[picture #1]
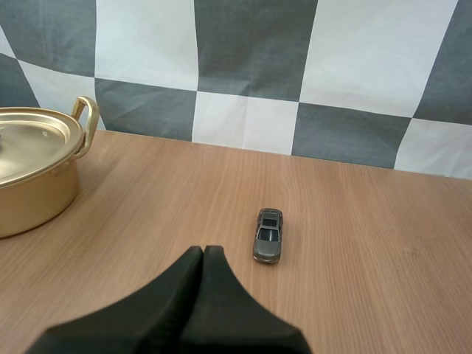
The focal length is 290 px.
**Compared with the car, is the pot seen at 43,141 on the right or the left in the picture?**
left

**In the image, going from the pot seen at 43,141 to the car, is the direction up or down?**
down

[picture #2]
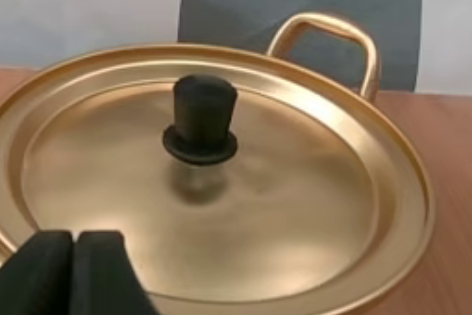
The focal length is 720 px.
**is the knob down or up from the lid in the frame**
up

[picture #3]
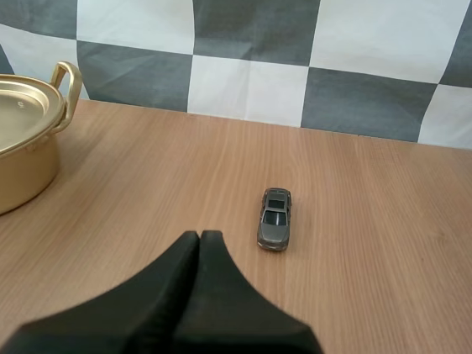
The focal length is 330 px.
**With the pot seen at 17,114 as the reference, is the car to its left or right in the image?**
right

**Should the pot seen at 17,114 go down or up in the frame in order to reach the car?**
down

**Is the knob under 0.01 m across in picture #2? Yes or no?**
no

